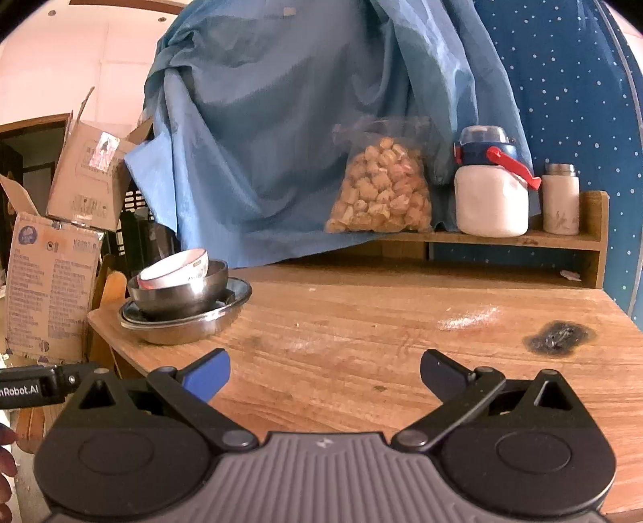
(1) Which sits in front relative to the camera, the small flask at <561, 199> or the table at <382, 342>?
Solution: table
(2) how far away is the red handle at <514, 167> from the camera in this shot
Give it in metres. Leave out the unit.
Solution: 0.308
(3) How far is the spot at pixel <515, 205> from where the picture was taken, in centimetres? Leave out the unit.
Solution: 32.6
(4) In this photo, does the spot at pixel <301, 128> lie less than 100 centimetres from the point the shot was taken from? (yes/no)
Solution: Yes
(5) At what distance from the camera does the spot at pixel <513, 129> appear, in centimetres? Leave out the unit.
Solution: 34.7
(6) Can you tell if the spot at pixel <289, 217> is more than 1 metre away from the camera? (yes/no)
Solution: No
